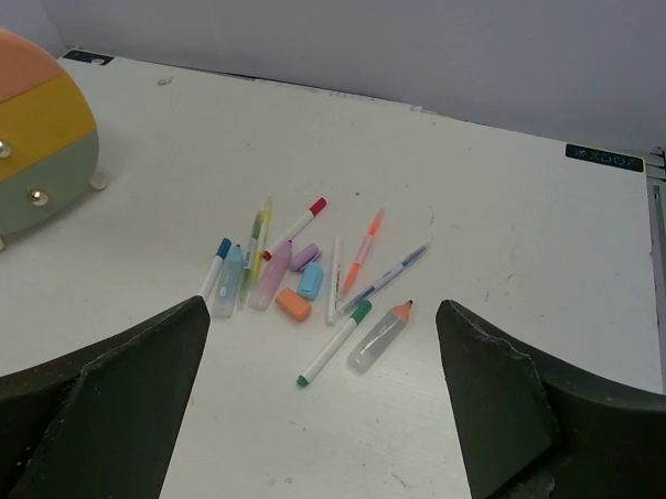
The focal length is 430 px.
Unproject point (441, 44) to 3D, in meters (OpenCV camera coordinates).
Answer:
(0.169, -0.318, 0.670)

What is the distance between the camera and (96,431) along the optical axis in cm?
8.2

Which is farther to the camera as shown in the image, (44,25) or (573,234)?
(44,25)

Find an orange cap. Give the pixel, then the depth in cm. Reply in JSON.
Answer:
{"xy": [383, 334], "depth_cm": 47.1}

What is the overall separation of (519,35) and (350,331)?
0.493m

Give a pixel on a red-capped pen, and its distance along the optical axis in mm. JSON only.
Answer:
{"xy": [301, 223], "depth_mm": 580}

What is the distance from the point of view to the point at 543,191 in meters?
0.607

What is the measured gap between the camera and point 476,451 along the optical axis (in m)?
0.107

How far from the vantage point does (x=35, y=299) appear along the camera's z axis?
0.529 m

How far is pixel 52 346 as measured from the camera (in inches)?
19.25

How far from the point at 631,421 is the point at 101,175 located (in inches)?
28.58

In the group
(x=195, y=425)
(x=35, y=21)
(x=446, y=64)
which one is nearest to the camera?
(x=195, y=425)

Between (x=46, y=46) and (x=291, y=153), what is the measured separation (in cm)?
63.9

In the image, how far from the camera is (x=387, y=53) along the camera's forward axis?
2.336 feet

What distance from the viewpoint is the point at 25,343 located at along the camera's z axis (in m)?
0.493

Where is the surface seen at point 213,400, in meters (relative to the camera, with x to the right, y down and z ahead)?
(-0.124, 0.156, 0.443)

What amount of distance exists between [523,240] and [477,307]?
0.412ft

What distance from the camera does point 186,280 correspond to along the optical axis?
537 millimetres

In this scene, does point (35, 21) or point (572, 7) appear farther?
point (35, 21)

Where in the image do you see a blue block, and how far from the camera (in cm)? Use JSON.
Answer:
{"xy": [309, 280], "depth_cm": 51.2}

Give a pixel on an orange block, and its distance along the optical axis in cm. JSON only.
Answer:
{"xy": [293, 304], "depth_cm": 49.2}

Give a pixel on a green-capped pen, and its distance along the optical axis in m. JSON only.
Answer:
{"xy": [334, 344], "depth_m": 0.471}
